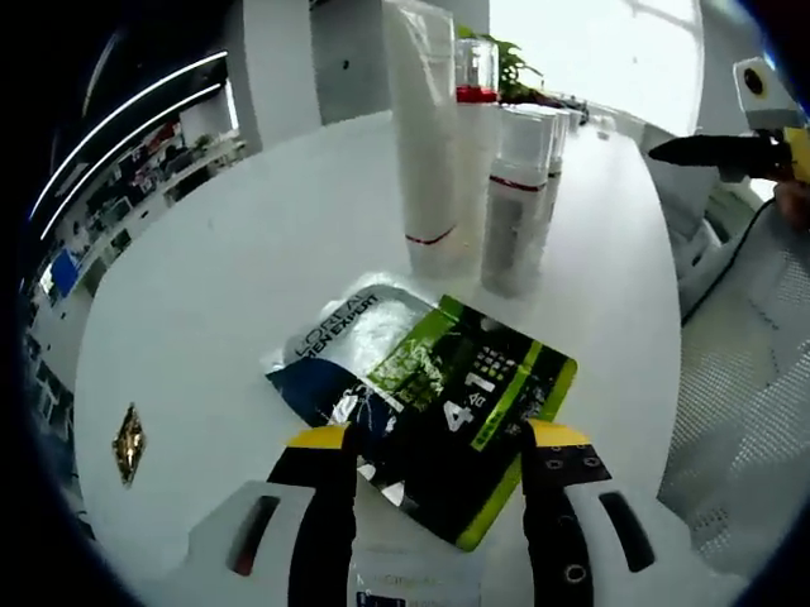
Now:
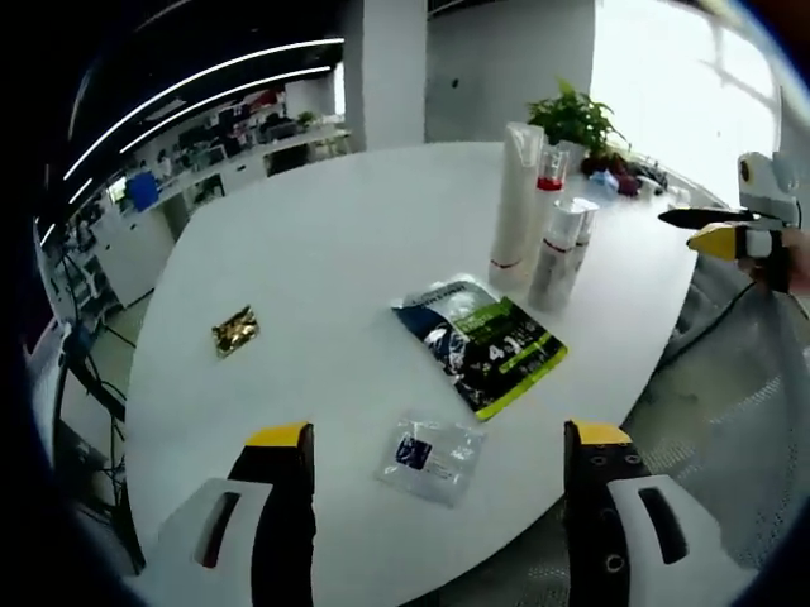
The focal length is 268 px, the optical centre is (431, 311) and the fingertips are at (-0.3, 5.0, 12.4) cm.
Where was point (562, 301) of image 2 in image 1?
[533, 275]
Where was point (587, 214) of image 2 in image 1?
[556, 122]
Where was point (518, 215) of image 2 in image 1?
[433, 154]
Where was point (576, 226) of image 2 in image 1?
[546, 144]
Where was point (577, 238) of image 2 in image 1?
[549, 165]
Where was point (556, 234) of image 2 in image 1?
[515, 163]
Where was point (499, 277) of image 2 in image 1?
[425, 260]
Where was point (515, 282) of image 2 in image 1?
[449, 260]
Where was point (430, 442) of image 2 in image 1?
[399, 596]
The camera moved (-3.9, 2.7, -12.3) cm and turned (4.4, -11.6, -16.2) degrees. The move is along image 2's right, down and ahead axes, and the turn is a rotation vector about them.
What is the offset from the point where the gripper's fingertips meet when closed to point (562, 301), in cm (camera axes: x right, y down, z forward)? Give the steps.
Same point in image 1: (533, 275)
Lens distortion: too large to triangulate
Depth by eye ≈ 28.9 cm
Right of the camera ≈ 15.4 cm
Down from the camera ≈ -1.1 cm
From the fingertips = (right, down, depth) - fingertips = (15.4, -1.1, 28.9) - (-0.3, 5.0, 12.4) = (15.7, -6.1, 16.5) cm
Would closing now pinch that exact spot? no
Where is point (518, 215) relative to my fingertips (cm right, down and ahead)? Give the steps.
Same point in image 1: (433, 154)
Lens distortion: too large to triangulate
Depth by eye ≈ 24.5 cm
Right of the camera ≈ 8.6 cm
Down from the camera ≈ -9.5 cm
From the fingertips = (right, down, depth) - fingertips = (8.6, -9.5, 24.5) - (-0.3, 5.0, 12.4) = (8.9, -14.5, 12.1) cm
Would closing now pinch that exact spot? no
